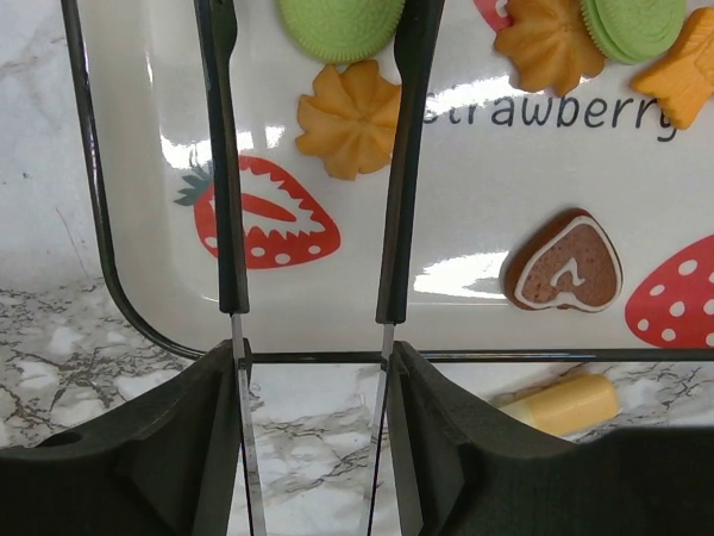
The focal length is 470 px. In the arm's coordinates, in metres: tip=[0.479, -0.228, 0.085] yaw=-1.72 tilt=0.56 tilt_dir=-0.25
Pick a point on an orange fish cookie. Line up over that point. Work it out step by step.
Orange fish cookie: at (681, 80)
Spot straight below the gripper: (313, 293)
Gap right in the image ~ 0.137 m
Gap up in the image ~ 0.085 m
Image right, in the arm's axes = (cos(yaw), sin(yaw)) = (cos(-1.72), sin(-1.72)) = (-0.149, -0.989)
Image up, in the arm's axes = (-sin(yaw), cos(yaw)) = (0.989, -0.149)
Move = gap right * image right + gap up * image up = 0.137 * (-0.149, -0.989) + 0.085 * (0.989, -0.149) = (0.064, -0.148) m
Target = tip + move = (0.479, -0.228) + (0.064, -0.148) = (0.543, -0.376) m
Distance to move = sqrt(0.064**2 + (-0.148)**2) = 0.161 m
Lined up already (within 0.02 m)? 0.161 >= 0.02, so no
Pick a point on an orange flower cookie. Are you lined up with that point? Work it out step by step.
Orange flower cookie: at (348, 122)
Spot straight below the gripper: (313, 293)
Gap right in the image ~ 0.015 m
Gap up in the image ~ 0.071 m
Image right, in the arm's axes = (cos(yaw), sin(yaw)) = (cos(-1.72), sin(-1.72)) = (-0.149, -0.989)
Image up, in the arm's axes = (-sin(yaw), cos(yaw)) = (0.989, -0.149)
Move = gap right * image right + gap up * image up = 0.015 * (-0.149, -0.989) + 0.071 * (0.989, -0.149) = (0.068, -0.025) m
Target = tip + move = (0.479, -0.228) + (0.068, -0.025) = (0.547, -0.253) m
Distance to move = sqrt(0.068**2 + (-0.025)**2) = 0.072 m
Lined up (within 0.02 m)? 0.072 >= 0.02, so no
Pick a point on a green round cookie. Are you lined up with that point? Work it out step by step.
Green round cookie: at (337, 30)
Spot straight below the gripper: (313, 293)
Gap right in the image ~ 0.010 m
Gap up in the image ~ 0.102 m
Image right, in the arm's axes = (cos(yaw), sin(yaw)) = (cos(-1.72), sin(-1.72)) = (-0.149, -0.989)
Image up, in the arm's axes = (-sin(yaw), cos(yaw)) = (0.989, -0.149)
Move = gap right * image right + gap up * image up = 0.010 * (-0.149, -0.989) + 0.102 * (0.989, -0.149) = (0.099, -0.025) m
Target = tip + move = (0.479, -0.228) + (0.099, -0.025) = (0.578, -0.253) m
Distance to move = sqrt(0.099**2 + (-0.025)**2) = 0.102 m
Lined up (within 0.02 m)? 0.102 >= 0.02, so no
